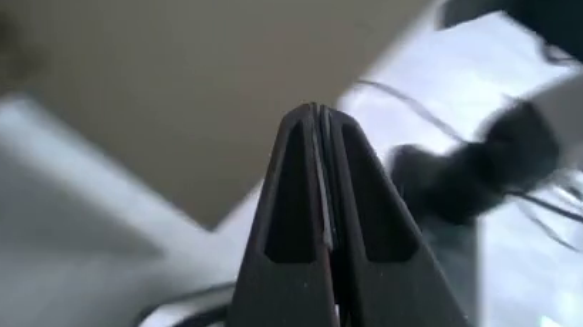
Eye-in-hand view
Relative to the camera, the point at (179, 307) sits at a depth of 0.57m.
The distance from the point at (103, 80) to the point at (122, 185) is 0.23m.
Checking the point at (122, 185) against the point at (103, 80), the one with less depth is the point at (103, 80).
The distance from the camera to the point at (64, 134) is 0.78m.
Measured from the camera, the closer of the point at (161, 216) and the point at (70, 6) is the point at (70, 6).
In camera coordinates, the point at (23, 105) has a depth of 0.74m.
